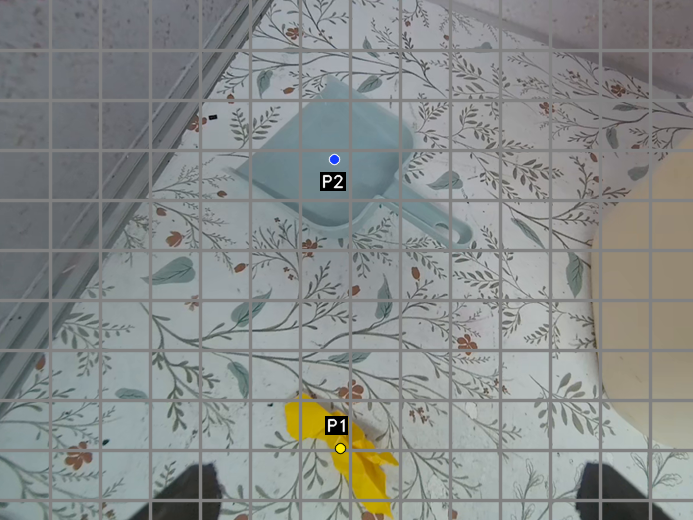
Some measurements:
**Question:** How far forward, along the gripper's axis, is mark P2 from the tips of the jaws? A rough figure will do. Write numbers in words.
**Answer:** two hundred seventy-four millimetres

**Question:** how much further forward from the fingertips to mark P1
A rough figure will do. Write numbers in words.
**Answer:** one hundred nine millimetres

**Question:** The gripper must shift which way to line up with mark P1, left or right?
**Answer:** left

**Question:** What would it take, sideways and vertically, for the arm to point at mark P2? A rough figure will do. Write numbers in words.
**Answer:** left by fifty-one millimetres / up by thirteen millimetres

